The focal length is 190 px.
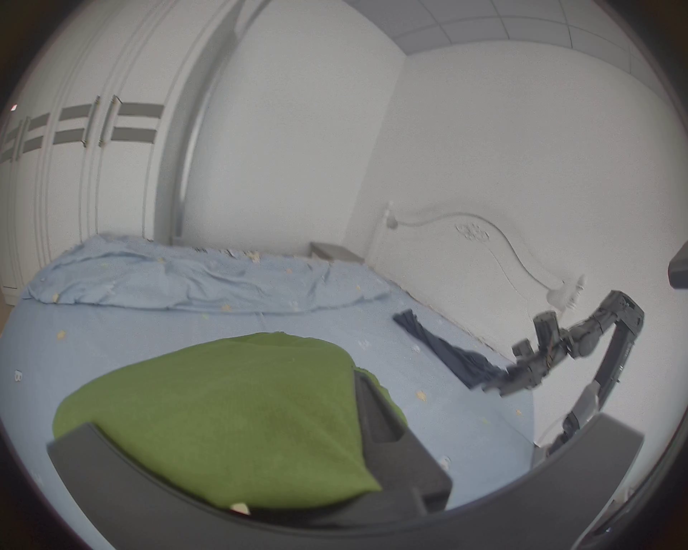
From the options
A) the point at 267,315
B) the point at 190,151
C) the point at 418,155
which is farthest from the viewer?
the point at 418,155

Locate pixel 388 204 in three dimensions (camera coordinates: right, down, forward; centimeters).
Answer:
(38.6, -60.8, 150.2)

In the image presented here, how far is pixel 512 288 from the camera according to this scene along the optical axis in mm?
813

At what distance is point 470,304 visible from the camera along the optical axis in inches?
39.18

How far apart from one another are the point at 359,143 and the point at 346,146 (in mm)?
172

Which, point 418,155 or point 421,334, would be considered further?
point 418,155

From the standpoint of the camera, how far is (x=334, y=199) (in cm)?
175.7

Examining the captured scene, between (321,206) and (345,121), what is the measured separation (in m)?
0.851

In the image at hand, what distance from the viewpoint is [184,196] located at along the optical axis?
0.996 metres

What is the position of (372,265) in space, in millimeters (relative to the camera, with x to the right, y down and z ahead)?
(254, -88, 1612)

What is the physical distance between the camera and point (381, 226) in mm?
1544

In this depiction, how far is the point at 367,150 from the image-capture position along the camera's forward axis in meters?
1.698

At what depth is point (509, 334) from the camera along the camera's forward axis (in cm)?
80.4

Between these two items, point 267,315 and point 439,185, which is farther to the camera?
point 439,185

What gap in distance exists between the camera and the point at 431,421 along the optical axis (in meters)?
0.372

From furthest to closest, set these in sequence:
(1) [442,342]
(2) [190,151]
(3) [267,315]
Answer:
1. (2) [190,151]
2. (1) [442,342]
3. (3) [267,315]

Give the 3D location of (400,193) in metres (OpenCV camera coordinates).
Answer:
(0.481, -0.692, 1.453)

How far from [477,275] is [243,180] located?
5.729 feet

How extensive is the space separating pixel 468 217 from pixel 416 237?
39.6 centimetres

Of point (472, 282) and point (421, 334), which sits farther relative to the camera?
point (472, 282)

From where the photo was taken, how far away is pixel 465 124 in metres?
0.969

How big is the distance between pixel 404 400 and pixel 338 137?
1933 mm

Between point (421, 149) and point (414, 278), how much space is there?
1074 millimetres
